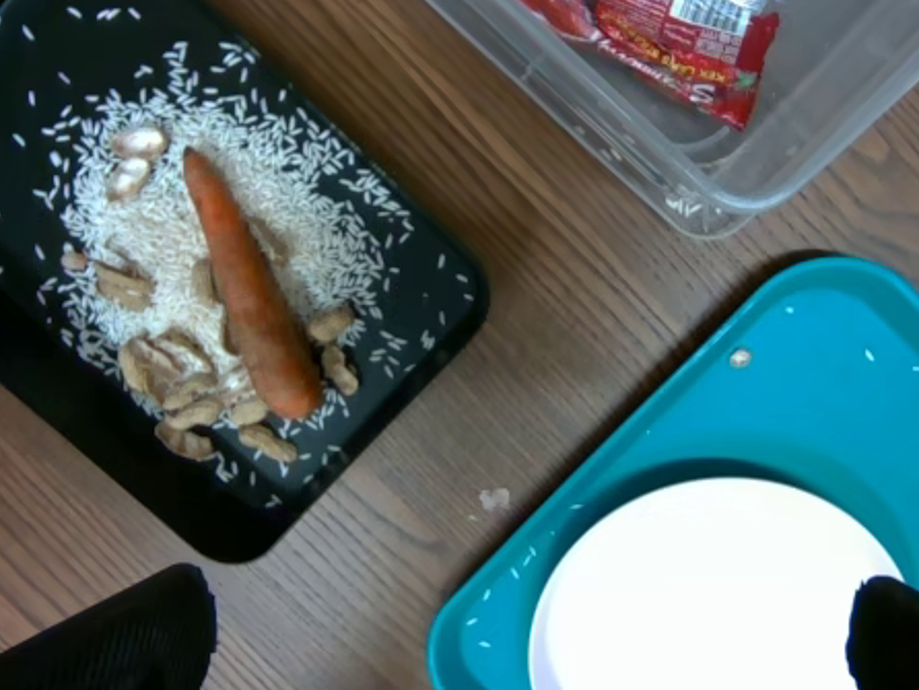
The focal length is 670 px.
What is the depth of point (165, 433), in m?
0.329
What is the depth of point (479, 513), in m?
0.338
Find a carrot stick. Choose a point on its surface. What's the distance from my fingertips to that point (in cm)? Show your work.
Where the fingertips would meet: at (528, 604), depth ≈ 9.5 cm
Carrot stick: at (264, 326), depth ≈ 29.9 cm
Ahead = object depth - fingertip depth = 29.9 - 9.5 = 20.4 cm
Right of the fingertips ≈ -12.0 cm
Down from the fingertips ≈ -5.2 cm
Straight-line distance = √(ahead² + right² + down²) = √(20.4² + (-12.0)² + (-5.2)²) = 24.2 cm
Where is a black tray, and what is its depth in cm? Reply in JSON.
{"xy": [231, 518], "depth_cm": 33.4}
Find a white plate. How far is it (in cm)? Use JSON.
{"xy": [693, 610], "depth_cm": 33.3}
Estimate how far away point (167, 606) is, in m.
0.084
